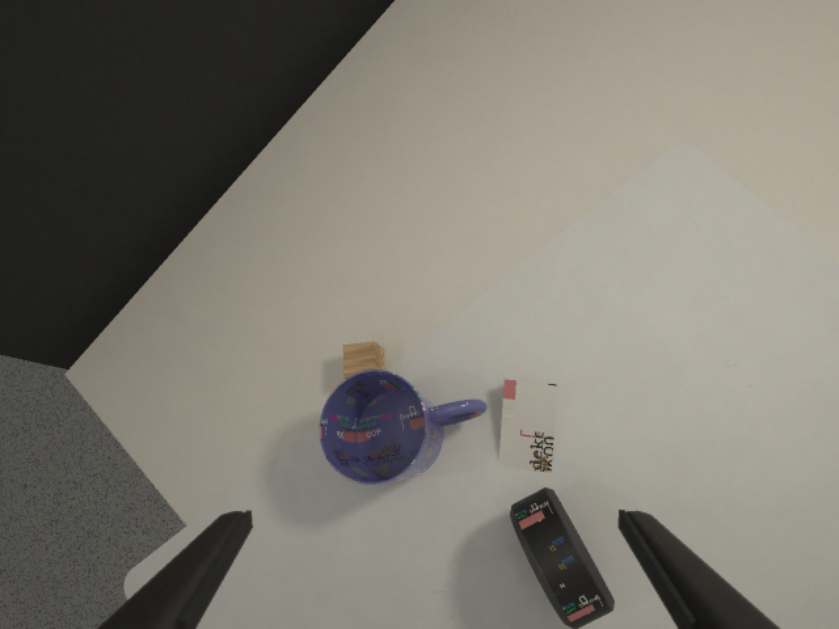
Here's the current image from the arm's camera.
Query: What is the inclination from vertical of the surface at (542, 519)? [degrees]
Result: 51
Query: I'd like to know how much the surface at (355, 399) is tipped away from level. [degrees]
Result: 88
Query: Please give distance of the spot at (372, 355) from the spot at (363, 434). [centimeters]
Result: 7
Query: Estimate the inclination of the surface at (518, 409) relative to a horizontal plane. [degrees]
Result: 19
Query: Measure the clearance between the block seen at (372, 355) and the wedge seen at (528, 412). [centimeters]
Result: 11
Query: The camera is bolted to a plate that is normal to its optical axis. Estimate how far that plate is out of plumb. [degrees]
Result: 68
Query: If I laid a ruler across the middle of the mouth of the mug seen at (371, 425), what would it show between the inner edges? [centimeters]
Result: 8
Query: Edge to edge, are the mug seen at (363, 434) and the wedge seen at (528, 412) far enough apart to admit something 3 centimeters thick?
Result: no
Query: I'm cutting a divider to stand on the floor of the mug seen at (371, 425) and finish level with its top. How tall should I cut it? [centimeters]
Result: 7
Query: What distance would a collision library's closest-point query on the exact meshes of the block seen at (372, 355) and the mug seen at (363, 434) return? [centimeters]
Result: 1
